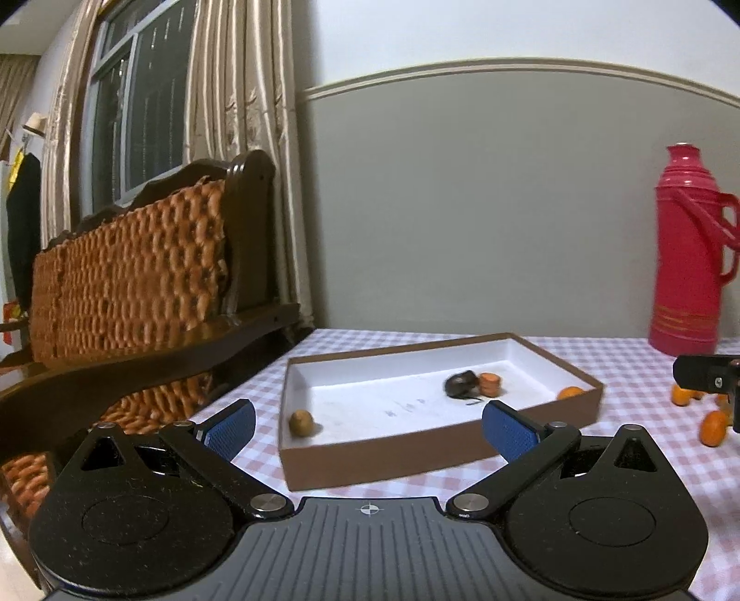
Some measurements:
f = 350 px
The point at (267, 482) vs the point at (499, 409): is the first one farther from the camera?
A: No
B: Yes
B: Yes
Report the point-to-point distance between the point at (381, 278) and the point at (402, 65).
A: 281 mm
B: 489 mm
B: 489 mm
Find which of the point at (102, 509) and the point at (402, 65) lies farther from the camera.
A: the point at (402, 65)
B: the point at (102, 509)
A: the point at (402, 65)
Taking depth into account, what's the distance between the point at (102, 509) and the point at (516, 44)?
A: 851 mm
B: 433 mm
A: 851 mm
